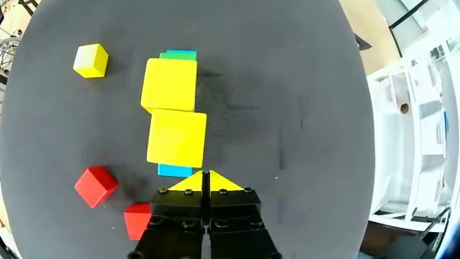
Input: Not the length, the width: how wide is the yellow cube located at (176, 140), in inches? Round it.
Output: About 1 inch.
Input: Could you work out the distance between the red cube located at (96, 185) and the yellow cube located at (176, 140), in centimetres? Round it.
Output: roughly 11 centimetres
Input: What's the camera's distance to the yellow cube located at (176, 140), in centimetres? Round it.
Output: Roughly 9 centimetres from the viewpoint.
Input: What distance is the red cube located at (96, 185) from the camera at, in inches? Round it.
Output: 5 inches.
